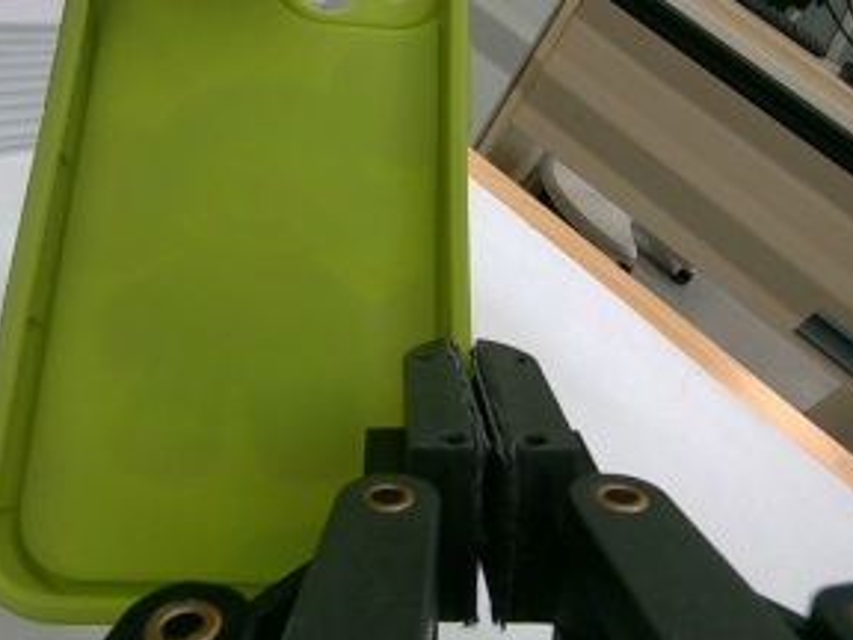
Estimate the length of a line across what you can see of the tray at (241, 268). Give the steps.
Physical span ≈ 6.7 cm
Edges: (4, 311), (466, 311)
Apparent span = 466 - 4 = 462 px
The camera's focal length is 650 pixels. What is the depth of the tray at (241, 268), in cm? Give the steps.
Distance = focal length · physical span / apparent span = 650 · 6.7 / 462 = 9.4 cm
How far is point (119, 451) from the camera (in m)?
0.093
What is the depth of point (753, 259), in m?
1.371
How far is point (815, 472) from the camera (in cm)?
40.4
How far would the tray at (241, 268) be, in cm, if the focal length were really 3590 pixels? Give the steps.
Distance = focal length · physical span / apparent span = 3590 · 6.7 / 462 = 52.1 cm
